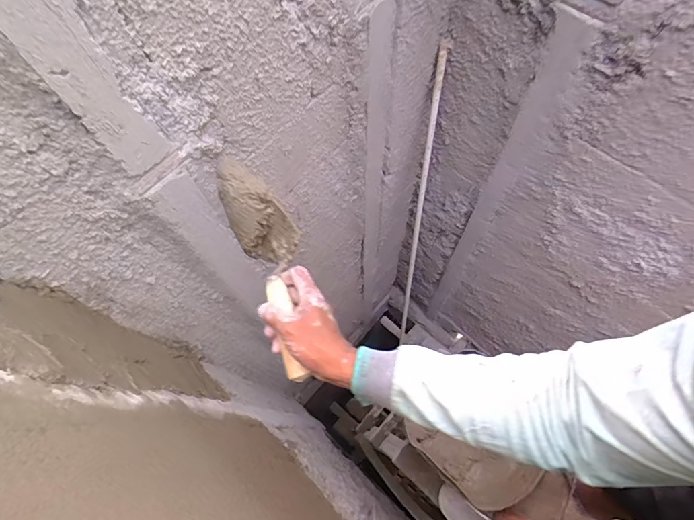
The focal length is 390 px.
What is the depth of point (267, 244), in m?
0.463
